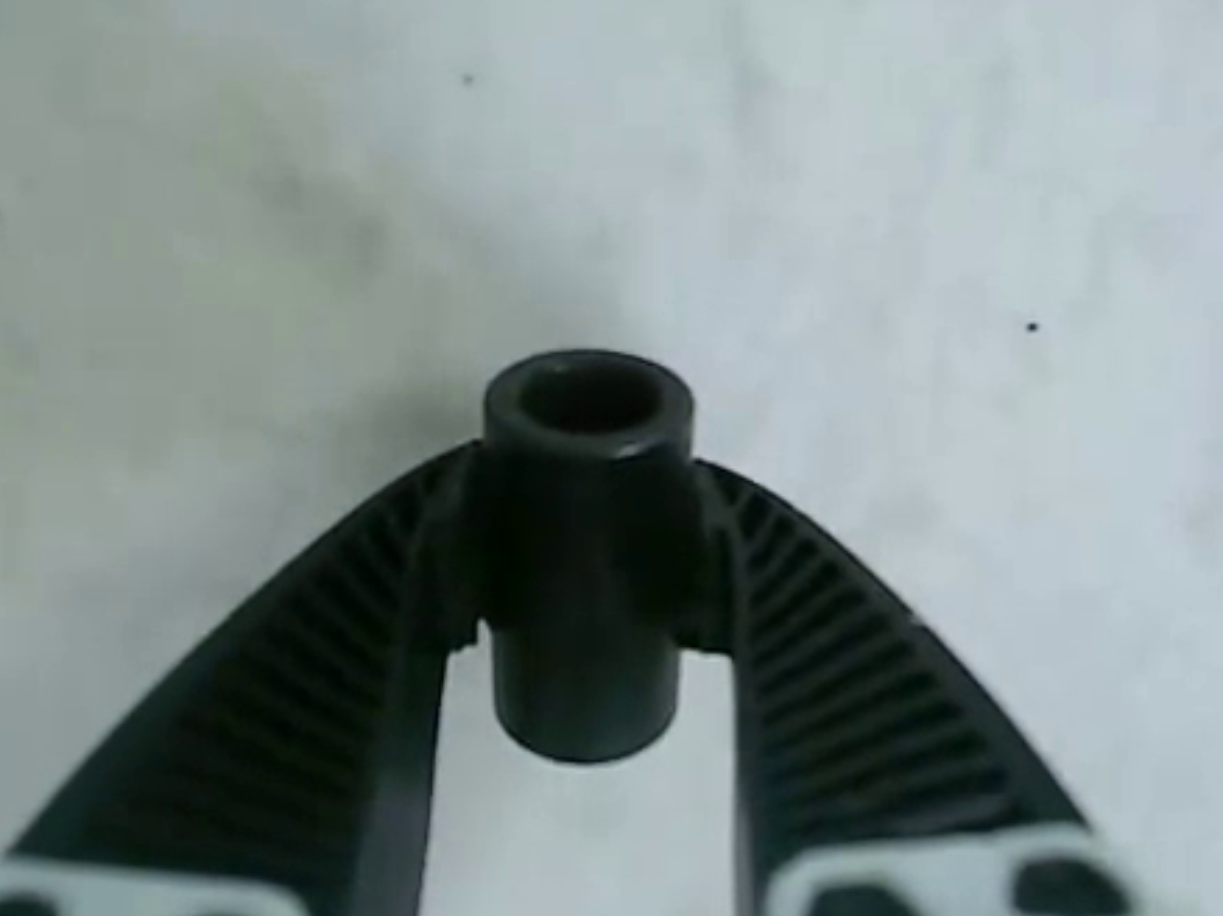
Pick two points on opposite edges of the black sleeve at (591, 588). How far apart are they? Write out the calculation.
Physical size ≈ 4.2 cm
Endpoints: (570, 350), (607, 761)
Size in pixels = √((607 − 570)² + (761 − 350)²) = 413 px
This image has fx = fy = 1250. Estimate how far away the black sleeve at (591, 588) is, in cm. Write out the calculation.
Depth = focal length × physical size ÷ size in pixels = 1250 × 4.2 ÷ 413 = 12.7 cm
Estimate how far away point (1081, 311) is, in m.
0.151
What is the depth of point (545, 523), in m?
0.118
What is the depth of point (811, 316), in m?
0.147
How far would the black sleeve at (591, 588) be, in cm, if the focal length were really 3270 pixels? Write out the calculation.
Depth = focal length × physical size ÷ size in pixels = 3270 × 4.2 ÷ 413 = 33.3 cm
